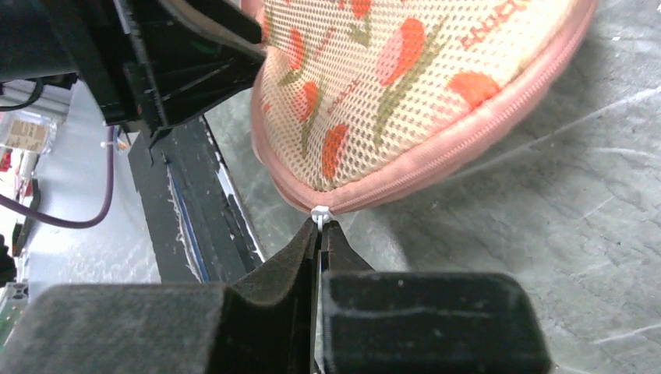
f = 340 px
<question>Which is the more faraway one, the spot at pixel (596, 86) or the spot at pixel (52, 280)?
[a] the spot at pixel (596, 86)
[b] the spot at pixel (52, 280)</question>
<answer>[b] the spot at pixel (52, 280)</answer>
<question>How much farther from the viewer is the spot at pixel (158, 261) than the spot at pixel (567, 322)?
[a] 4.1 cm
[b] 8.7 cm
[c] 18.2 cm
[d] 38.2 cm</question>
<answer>[c] 18.2 cm</answer>
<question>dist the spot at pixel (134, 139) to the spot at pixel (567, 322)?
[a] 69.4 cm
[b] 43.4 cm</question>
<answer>[b] 43.4 cm</answer>
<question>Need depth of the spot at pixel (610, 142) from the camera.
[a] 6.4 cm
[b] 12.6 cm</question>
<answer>[b] 12.6 cm</answer>
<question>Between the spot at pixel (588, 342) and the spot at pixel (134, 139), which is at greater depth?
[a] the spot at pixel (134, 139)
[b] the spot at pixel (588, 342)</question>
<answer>[a] the spot at pixel (134, 139)</answer>
